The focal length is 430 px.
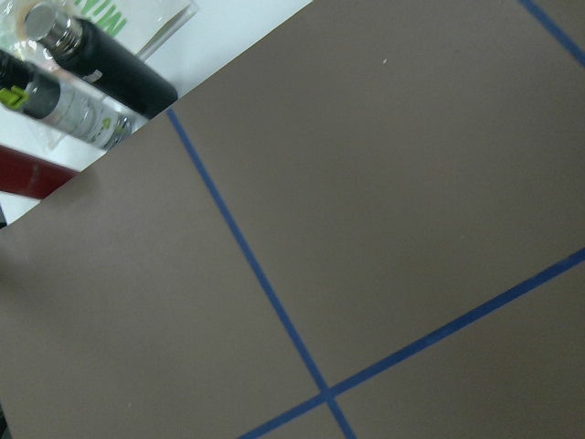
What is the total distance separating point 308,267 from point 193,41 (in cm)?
42.1

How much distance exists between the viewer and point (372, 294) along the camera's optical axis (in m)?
0.44

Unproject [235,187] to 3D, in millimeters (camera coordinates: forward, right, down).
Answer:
(504, -68, -42)

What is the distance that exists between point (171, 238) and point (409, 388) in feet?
1.04

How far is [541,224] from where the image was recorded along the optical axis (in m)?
0.41

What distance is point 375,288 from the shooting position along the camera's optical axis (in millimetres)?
440

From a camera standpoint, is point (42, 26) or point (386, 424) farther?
point (42, 26)

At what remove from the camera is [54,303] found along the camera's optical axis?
0.55 metres

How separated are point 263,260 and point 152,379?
0.19 metres

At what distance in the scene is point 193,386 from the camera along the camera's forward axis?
1.579 ft

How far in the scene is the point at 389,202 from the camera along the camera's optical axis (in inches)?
17.72

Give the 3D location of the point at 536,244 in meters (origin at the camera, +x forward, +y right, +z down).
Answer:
(0.403, 0.231, 0.021)

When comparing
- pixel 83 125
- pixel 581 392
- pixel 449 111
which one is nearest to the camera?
pixel 581 392

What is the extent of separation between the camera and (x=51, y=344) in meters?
0.55

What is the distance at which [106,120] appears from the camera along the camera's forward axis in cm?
62.0

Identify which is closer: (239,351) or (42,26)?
(239,351)

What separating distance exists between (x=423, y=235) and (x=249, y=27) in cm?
41.5

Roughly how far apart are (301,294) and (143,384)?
21.9 cm

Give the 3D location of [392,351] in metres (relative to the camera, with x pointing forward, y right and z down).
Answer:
(0.425, 0.099, 0.129)

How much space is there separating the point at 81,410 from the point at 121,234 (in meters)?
0.22

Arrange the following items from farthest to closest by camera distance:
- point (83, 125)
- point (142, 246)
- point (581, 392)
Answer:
point (83, 125)
point (142, 246)
point (581, 392)

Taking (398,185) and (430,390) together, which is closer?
(430,390)

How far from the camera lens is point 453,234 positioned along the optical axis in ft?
1.40
